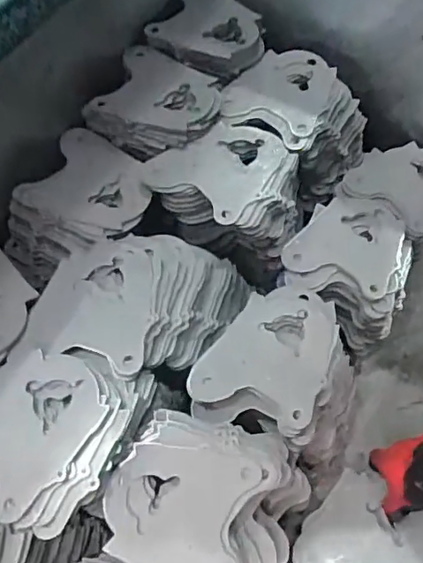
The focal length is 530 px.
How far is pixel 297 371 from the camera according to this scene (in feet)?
1.825

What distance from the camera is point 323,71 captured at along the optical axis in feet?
2.428

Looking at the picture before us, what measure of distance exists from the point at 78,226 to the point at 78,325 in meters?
0.152

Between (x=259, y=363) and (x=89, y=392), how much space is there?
0.177m

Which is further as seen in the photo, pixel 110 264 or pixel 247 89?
pixel 247 89

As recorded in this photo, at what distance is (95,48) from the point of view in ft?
2.605

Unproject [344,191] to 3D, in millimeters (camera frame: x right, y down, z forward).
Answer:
(192, -130, 749)

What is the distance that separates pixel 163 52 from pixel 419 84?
383 mm

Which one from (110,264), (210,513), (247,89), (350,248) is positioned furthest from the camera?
(247,89)

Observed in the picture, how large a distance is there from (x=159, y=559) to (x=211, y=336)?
0.755ft

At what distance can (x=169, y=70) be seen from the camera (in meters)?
0.781

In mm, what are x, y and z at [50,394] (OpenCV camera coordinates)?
(-156, 110, 530)

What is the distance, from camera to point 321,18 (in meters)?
0.803

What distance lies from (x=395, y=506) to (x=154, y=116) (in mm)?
563

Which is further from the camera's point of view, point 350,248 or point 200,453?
point 350,248

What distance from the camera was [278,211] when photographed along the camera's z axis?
0.633m

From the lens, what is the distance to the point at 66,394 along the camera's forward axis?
0.529m

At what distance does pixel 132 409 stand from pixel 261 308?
0.182 meters

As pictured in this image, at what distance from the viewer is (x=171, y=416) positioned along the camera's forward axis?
0.537 meters

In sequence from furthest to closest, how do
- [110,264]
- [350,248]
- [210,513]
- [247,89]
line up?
1. [247,89]
2. [350,248]
3. [110,264]
4. [210,513]

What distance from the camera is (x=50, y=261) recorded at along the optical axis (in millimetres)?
690

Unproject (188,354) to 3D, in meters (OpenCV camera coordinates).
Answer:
(-0.024, 0.080, 0.577)

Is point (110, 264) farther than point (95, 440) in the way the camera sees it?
Yes
